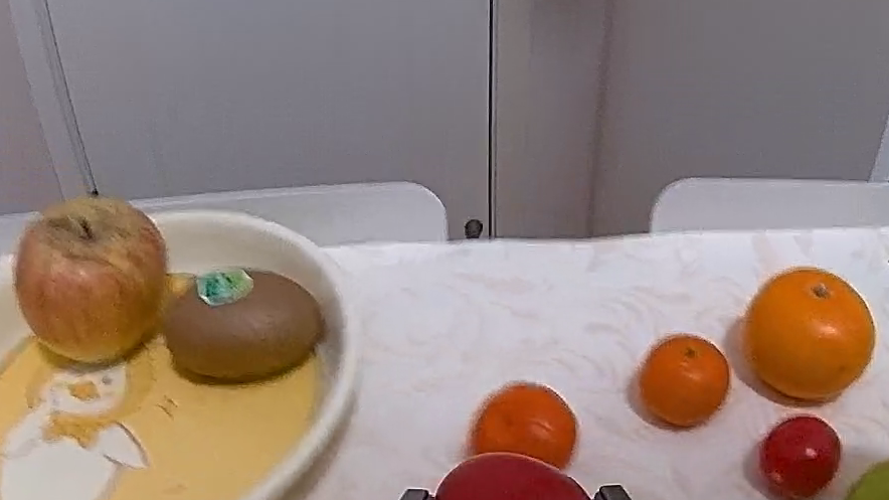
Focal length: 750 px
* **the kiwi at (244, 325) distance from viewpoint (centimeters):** 27.5
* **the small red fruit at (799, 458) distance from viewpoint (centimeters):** 25.5
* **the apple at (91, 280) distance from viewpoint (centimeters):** 26.0
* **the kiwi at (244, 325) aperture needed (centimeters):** 4.6
